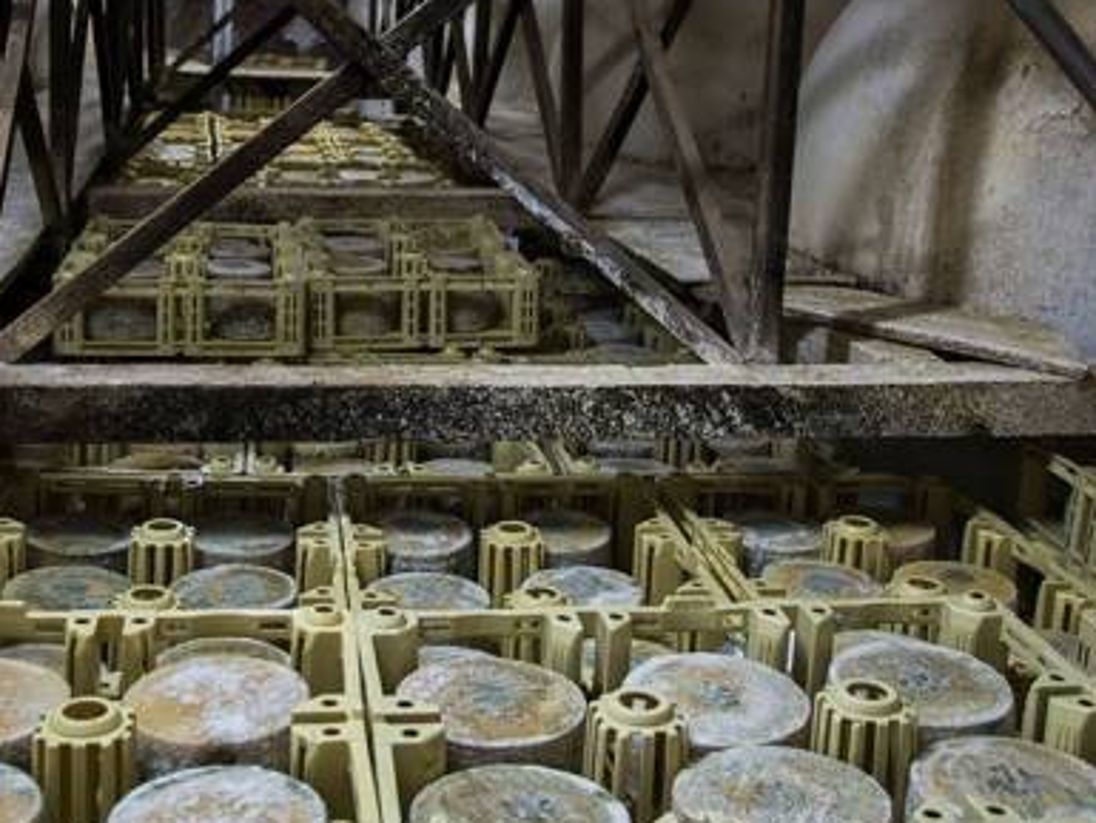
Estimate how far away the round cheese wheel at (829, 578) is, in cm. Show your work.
Edges: (762, 582), (879, 582)
True span: about 22.3 cm
Span in the image = 879 - 762 = 117 px
Focal length: about 1420 px
Distance = focal length * true span / span in the image = 1420 * 22.3 / 117 = 270.6 cm
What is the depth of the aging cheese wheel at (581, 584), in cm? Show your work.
Edges: (521, 584), (643, 592)
True span: about 23.1 cm
Span in the image = sqrt((643 - 521)^2 + (592 - 584)^2) = 122 px
Distance = focal length * true span / span in the image = 1420 * 23.1 / 122 = 268.9 cm
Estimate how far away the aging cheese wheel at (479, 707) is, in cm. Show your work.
Edges: (393, 695), (585, 725)
True span: about 28.8 cm
Span in the image = sqrt((585 - 393)^2 + (725 - 695)^2) = 194 px
Distance = focal length * true span / span in the image = 1420 * 28.8 / 194 = 210.8 cm
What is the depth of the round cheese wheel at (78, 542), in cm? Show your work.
Edges: (26, 536), (129, 542)
True span: about 20.0 cm
Span in the image = sqrt((129 - 26)^2 + (542 - 536)^2) = 103 px
Distance = focal length * true span / span in the image = 1420 * 20.0 / 103 = 275.7 cm
